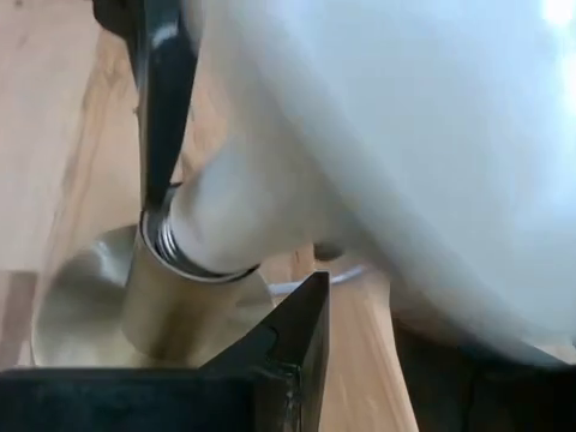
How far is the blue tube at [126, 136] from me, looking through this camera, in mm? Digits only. Not visible.
Find the lightbulb. Give the pixel, then the depth in mm. [419, 157], 61 mm
Depth to pixel [371, 111], please. Measure in mm. Digits only. 61
